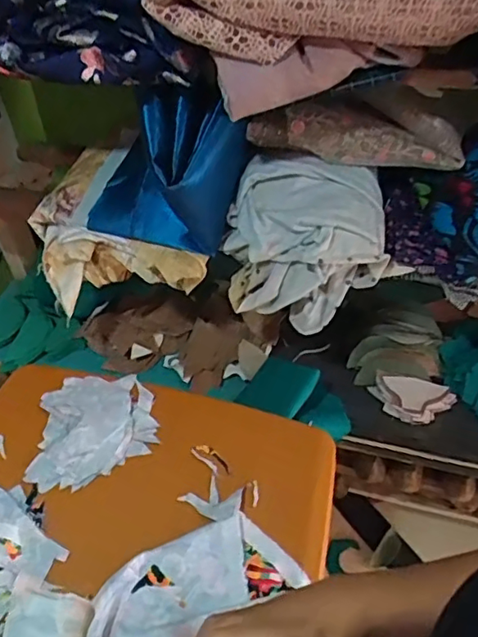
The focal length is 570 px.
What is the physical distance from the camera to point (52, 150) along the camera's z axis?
101.6cm

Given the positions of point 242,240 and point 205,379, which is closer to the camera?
point 242,240

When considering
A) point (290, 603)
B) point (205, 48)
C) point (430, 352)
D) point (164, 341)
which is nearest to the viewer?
point (290, 603)

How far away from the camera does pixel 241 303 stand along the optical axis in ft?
2.41

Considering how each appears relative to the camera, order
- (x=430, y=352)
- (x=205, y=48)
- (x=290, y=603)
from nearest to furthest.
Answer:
1. (x=290, y=603)
2. (x=205, y=48)
3. (x=430, y=352)

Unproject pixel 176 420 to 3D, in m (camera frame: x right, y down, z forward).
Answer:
(-0.083, 0.133, 0.743)

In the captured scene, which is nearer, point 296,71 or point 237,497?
point 296,71

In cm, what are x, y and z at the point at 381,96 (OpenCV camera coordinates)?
(16.2, -25.7, 66.1)

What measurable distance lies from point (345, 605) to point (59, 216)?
0.58m

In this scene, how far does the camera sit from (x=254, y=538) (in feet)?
2.08

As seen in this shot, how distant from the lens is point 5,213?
91.7cm

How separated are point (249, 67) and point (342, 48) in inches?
3.61

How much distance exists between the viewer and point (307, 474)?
29.74 inches

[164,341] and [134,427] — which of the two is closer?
[134,427]

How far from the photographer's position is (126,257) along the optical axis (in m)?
0.74

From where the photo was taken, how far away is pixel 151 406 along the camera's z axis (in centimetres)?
76.0

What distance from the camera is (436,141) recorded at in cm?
66.4

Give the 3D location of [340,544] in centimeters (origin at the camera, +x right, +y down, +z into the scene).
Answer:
(22.5, 51.1, 133.8)

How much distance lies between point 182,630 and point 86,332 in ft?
1.79

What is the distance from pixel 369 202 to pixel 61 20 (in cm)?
40.1

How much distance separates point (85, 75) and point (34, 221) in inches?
9.26

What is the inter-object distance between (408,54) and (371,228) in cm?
19.0

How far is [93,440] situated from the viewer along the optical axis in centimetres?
71.6
